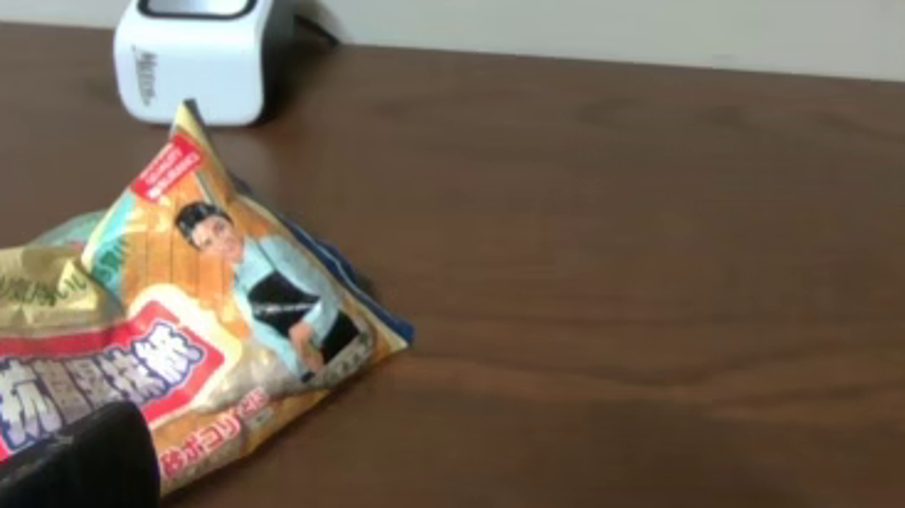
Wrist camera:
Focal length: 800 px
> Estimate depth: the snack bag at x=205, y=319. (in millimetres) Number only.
280
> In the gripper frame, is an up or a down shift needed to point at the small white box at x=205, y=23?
down
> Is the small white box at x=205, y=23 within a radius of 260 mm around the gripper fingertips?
no
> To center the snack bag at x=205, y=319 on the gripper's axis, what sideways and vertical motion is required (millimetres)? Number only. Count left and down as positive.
[121, 90]
